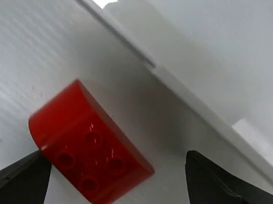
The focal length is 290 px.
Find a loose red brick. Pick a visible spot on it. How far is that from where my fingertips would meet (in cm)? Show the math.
Where the fingertips would meet: at (116, 156), depth ≈ 14.9 cm
Loose red brick: at (88, 145), depth ≈ 12.5 cm
Ahead = object depth - fingertip depth = 12.5 - 14.9 = -2.4 cm
Right of the fingertips ≈ -1.1 cm
Down from the fingertips ≈ -0.8 cm
Total distance = √(ahead² + right² + down²) = √((-2.4)² + (-1.1)² + (-0.8)²) = 2.8 cm
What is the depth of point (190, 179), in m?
0.138
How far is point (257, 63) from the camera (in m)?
0.135
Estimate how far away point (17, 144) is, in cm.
14.7
